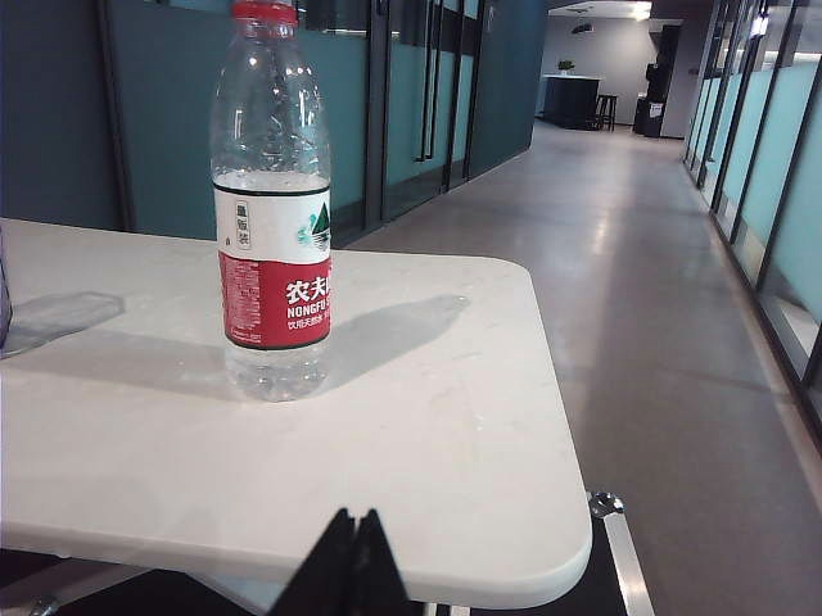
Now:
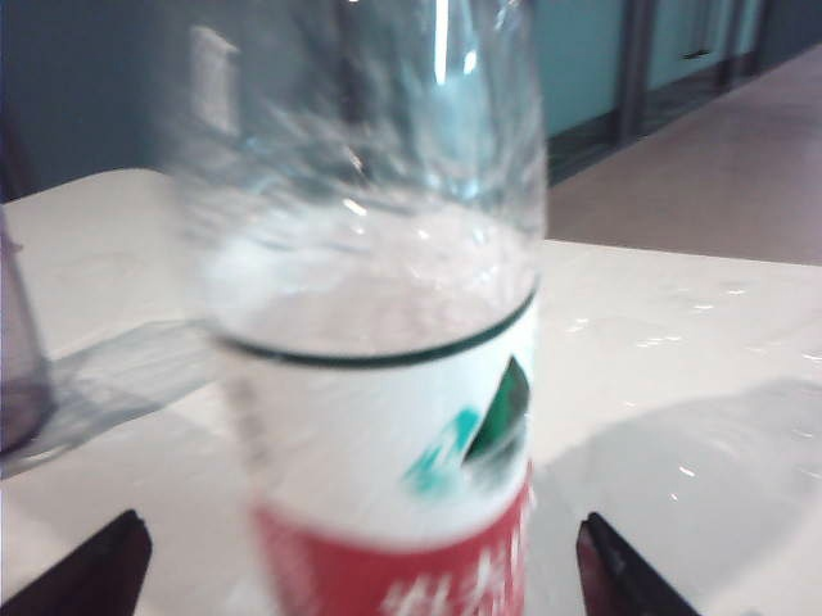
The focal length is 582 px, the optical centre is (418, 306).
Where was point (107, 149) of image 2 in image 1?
out of view
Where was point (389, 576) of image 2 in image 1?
[289, 272]
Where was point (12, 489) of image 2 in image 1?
[5, 364]
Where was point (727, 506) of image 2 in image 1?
[415, 331]
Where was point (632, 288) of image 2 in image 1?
[373, 267]
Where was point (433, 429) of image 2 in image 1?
[303, 219]
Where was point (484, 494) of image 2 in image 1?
[318, 247]
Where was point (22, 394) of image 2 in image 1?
[5, 309]
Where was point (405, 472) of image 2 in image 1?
[295, 233]
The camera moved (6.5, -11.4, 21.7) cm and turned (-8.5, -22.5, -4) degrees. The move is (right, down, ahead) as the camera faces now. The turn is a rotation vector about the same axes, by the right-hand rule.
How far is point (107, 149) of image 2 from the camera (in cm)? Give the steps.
Match in image 1: out of view, so can't triangulate
Depth ≈ 137.6 cm
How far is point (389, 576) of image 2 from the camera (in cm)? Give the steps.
Match in image 1: (289, 272)
Lens distortion: small
Corrected for the turn = (289, 272) rotated by (8.5, 22.5, 4) degrees = (526, 183)
Disparity in y = 183 - 576 = -393 px
Pixels from centre = 183 - 306 = -123 px
Depth = (focal length · move down - pixels from centre · move ahead) / disparity = (582 · (-11.4) - (-123) · 21.7) / (-393) = (-6634.8 - (-2669.1)) / (-393) = -3965.7 / (-393) = 10.1 cm
